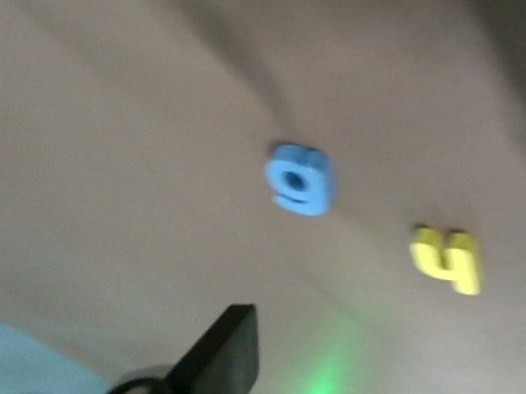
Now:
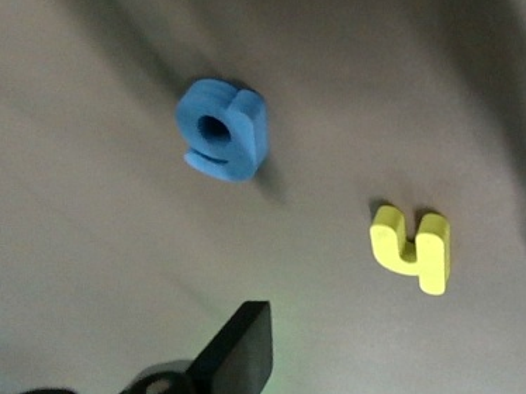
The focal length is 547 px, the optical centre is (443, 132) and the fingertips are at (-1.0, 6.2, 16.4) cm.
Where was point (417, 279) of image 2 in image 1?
[455, 283]
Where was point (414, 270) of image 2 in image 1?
[452, 276]
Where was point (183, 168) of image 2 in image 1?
[275, 206]
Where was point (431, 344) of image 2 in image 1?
[475, 335]
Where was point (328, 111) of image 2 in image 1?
[375, 163]
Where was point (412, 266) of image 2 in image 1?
[450, 273]
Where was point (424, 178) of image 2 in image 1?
[451, 206]
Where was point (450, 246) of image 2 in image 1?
[478, 257]
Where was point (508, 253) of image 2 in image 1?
[524, 260]
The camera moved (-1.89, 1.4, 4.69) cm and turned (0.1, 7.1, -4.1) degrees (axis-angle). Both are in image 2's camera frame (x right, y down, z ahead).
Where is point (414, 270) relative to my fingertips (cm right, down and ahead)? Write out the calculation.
In image 1: (452, 276)
Lens distortion: small
Without the rotation = (452, 276) rotated by (-0.1, -7.1, 4.1) degrees = (374, 276)
Disparity in x = 374 − 414 = -40 px
Pixels from centre = 374 − 443 = -69 px
Depth = (focal length × move right − pixels from centre × move ahead) ÷ disparity = (547 × (-1.89) − (-69) × 4.69) ÷ (-40) = (-1033.83 − (-323.61)) ÷ (-40) = -710.22 ÷ (-40) = 17.8 cm
Right of the camera = (x − centre x) × depth ÷ focal length = (414 − 443) × 17.8 ÷ 547 = -0.9 cm
Down from the camera = (y − centre y) × depth ÷ focal length = (270 − 132) × 17.8 ÷ 547 = 4.5 cm
From the fingertips = (right, down, depth) − fingertips = (-0.9, 4.5, 17.8) − (-1.0, 6.2, 16.4) = (0.1, -1.7, 1.4) cm
Between the fingers? maybe
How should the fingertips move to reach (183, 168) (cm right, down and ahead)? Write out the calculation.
In image 1: (275, 206)
Lens distortion: small
Without the rotation = (275, 206) rotated by (-0.1, -7.1, 4.1) degrees = (192, 195)
Disparity in y = 195 − 168 = 27 px
Pixels from centre = 195 − 132 = 63 px
Depth = (focal length × move down − pixels from centre × move ahead) ÷ disparity = (547 × 1.4 − 63 × 4.69) ÷ 27 = (765.8 − 295.47) ÷ 27 = 470.33 ÷ 27 = 17.4 cm
Right of the camera = (x − centre x) × depth ÷ focal length = (183 − 443) × 17.4 ÷ 547 = -8.3 cm
Down from the camera = (y − centre y) × depth ÷ focal length = (168 − 132) × 17.4 ÷ 547 = 1.1 cm
From the fingertips = (right, down, depth) − fingertips = (-8.3, 1.1, 17.4) − (-1.0, 6.2, 16.4) = (-7.3, -5.1, 1.0) cm
Between the fingers? no
